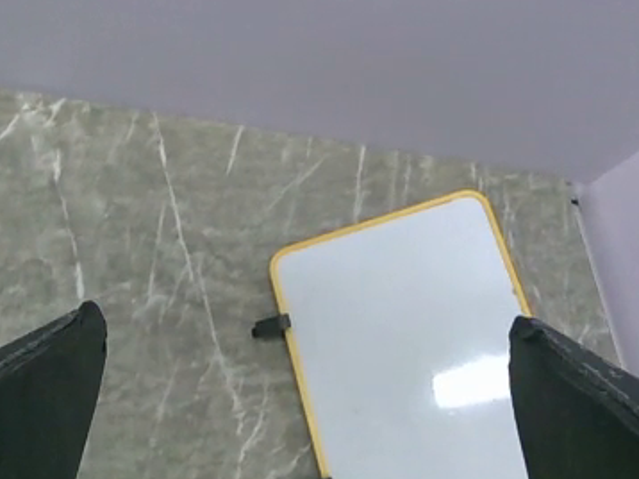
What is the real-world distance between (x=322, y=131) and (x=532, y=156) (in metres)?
0.296

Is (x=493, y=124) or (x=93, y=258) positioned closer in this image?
(x=93, y=258)

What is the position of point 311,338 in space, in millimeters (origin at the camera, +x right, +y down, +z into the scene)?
(-7, 89, 629)

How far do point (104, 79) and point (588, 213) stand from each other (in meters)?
0.667

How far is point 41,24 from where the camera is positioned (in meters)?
0.573

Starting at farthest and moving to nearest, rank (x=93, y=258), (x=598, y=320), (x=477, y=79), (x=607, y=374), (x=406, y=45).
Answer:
(x=598, y=320) > (x=477, y=79) > (x=406, y=45) > (x=93, y=258) > (x=607, y=374)

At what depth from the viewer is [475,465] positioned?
0.567m

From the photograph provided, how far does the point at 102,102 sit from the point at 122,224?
129mm

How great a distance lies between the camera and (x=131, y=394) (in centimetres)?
57.2

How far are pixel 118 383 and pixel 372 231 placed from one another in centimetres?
25.8

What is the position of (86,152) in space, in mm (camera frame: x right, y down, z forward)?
(-213, -79, 643)

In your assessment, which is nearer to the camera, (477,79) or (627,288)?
(477,79)

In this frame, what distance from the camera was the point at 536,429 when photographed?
129 millimetres

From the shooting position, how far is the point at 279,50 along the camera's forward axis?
641mm

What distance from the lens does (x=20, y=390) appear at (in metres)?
0.112

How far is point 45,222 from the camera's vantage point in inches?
23.59

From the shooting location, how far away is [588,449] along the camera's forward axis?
102 millimetres

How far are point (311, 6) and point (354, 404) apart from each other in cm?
34.1

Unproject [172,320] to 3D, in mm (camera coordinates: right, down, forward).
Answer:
(-129, 71, 614)

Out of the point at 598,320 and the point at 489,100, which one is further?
the point at 598,320

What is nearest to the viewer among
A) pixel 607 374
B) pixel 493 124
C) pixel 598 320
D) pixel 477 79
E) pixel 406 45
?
pixel 607 374

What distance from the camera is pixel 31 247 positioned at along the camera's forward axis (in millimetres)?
585

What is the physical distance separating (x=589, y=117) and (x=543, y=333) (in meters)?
0.762
